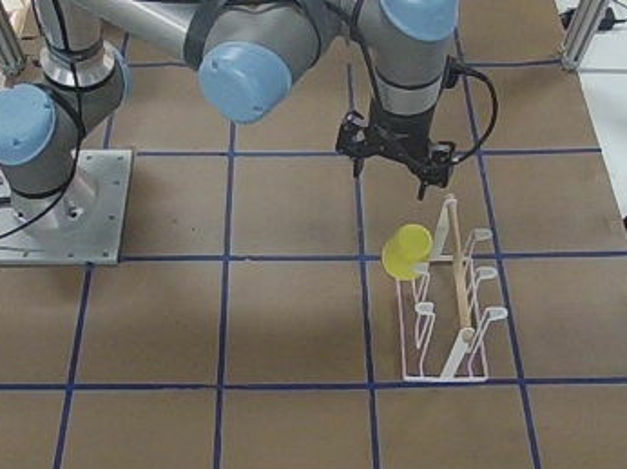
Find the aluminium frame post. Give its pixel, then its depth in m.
(595, 8), 1.273 m
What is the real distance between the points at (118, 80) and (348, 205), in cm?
45.5
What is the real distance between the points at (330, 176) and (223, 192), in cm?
20.4
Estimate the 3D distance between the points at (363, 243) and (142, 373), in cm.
44.3
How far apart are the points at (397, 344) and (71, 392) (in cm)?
52.7
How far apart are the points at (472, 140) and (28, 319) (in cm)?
88.7
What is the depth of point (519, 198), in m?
1.24
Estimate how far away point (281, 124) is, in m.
1.34
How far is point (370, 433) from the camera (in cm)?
102.3
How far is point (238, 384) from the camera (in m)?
1.06
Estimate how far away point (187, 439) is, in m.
1.02
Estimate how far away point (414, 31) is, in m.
0.63
